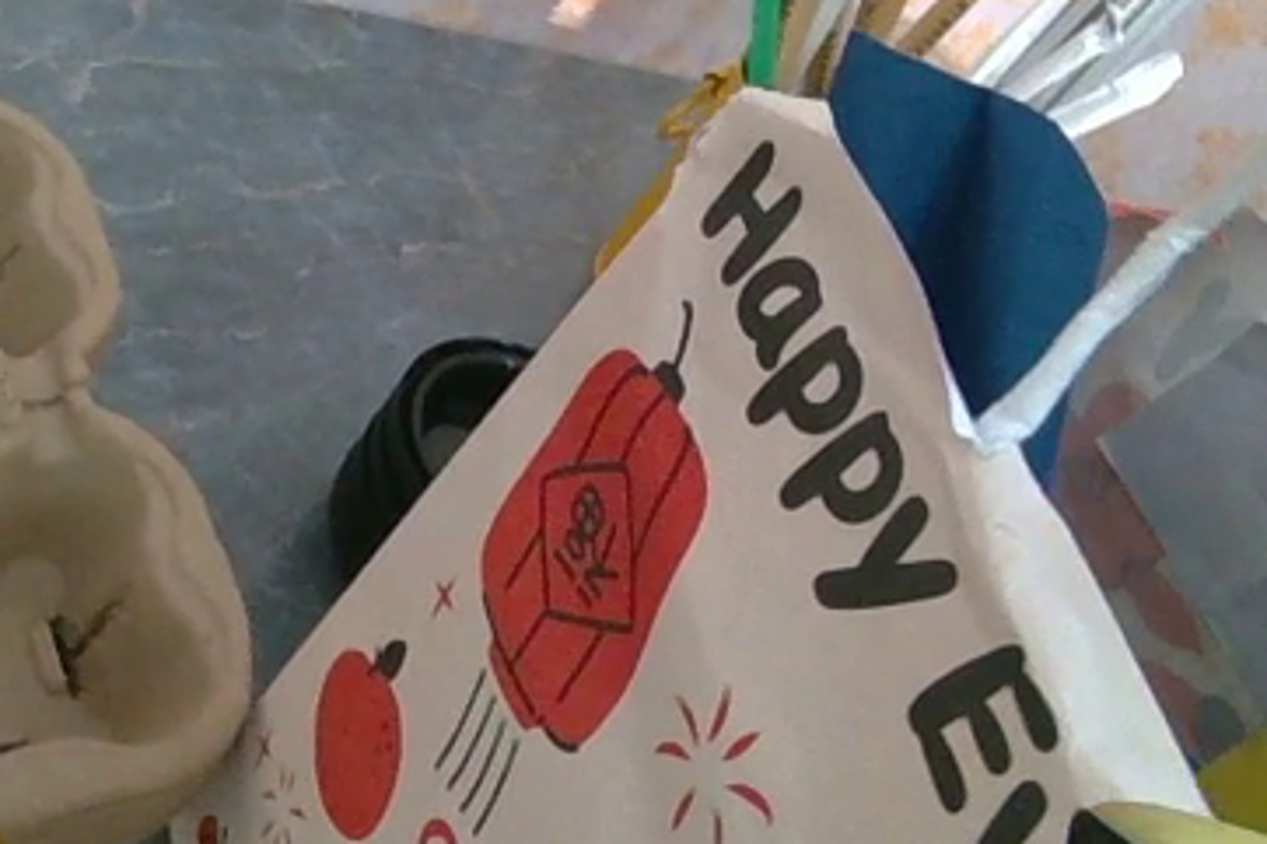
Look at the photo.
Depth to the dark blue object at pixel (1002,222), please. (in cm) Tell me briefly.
Roughly 18.2 centimetres.

